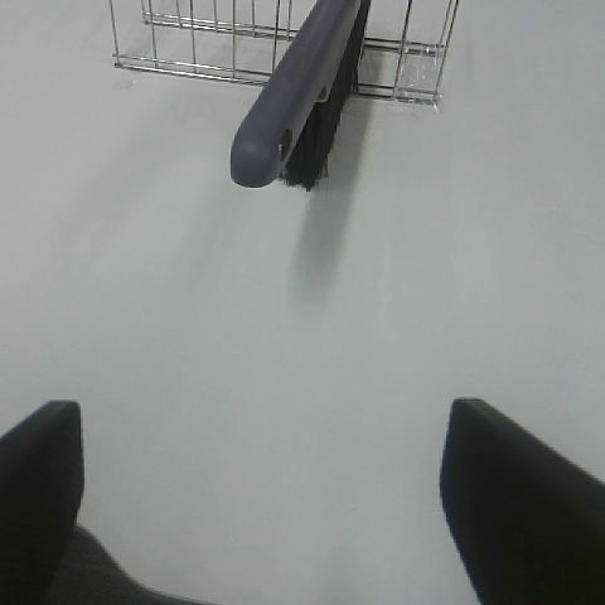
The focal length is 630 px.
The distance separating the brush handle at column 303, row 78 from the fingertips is 28.9 cm.
